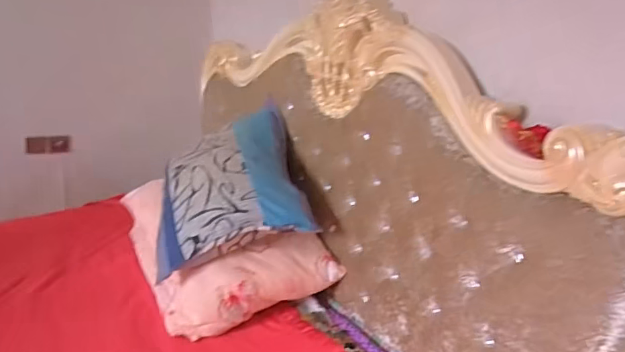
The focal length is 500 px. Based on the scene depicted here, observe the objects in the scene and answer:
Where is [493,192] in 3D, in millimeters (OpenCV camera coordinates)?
(367, 33, 1021)

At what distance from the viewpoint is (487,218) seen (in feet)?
3.357

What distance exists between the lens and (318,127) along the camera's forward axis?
1.545m

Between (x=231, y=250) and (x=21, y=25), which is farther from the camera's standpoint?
(x=21, y=25)

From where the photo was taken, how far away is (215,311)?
1316 millimetres

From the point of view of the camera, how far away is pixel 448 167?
1.120 metres

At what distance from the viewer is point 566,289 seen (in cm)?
87.0

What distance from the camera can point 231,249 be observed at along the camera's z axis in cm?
131.8

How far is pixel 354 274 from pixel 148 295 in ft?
2.030

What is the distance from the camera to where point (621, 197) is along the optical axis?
2.708 feet

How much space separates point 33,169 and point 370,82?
160.3 centimetres

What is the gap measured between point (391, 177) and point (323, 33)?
0.529m

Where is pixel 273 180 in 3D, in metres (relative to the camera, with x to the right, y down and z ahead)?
(-0.107, 0.012, 1.366)

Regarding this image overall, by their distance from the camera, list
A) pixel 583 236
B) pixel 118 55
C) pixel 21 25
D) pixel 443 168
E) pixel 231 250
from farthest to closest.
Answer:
pixel 118 55
pixel 21 25
pixel 231 250
pixel 443 168
pixel 583 236

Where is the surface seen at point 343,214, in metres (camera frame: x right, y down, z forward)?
(0.085, 0.108, 1.409)

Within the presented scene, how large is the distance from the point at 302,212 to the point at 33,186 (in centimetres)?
146.5

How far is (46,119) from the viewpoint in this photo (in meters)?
2.185

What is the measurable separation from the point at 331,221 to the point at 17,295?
3.240 ft

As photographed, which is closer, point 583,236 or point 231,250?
point 583,236

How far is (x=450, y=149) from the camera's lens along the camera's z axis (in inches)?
44.06

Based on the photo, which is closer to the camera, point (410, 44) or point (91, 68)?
point (410, 44)

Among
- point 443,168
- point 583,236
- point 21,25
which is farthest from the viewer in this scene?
point 21,25

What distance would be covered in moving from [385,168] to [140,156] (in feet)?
5.173
